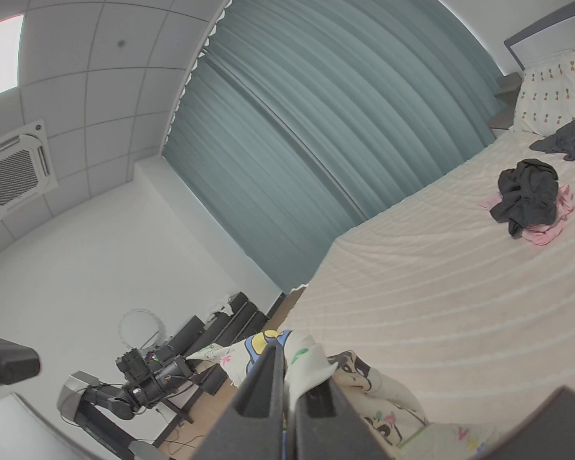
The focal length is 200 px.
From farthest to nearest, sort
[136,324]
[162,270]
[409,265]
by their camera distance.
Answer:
[162,270] > [136,324] > [409,265]

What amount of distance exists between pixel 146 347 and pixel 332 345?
2.237m

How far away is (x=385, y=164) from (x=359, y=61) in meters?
0.840

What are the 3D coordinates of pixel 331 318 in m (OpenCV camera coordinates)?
(0.204, 0.404, 0.846)

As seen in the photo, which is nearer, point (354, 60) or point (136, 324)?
point (354, 60)

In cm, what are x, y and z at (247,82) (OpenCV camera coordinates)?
(-37.6, -143.2, 165.2)

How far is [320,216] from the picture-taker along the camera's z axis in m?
1.988

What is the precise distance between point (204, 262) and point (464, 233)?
2.664 meters

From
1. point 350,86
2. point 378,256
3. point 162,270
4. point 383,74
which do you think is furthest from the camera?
point 162,270

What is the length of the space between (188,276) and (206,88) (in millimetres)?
2329

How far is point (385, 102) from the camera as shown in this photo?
1.275 metres

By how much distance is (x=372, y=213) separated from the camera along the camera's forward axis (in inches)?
68.44

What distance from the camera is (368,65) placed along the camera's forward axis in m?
1.191

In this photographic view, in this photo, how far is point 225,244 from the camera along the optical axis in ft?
8.759

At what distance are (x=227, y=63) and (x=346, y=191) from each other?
1.781 meters

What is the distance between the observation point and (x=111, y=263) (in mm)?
1904

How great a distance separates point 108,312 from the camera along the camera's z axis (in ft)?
5.410

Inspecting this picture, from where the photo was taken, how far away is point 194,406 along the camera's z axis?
1694mm

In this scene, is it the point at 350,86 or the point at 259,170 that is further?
the point at 259,170

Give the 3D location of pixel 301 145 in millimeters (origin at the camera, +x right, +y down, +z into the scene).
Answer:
(133, -771, 1735)

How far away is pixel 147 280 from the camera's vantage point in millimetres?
2091

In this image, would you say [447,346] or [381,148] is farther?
[381,148]

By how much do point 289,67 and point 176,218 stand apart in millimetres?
2181
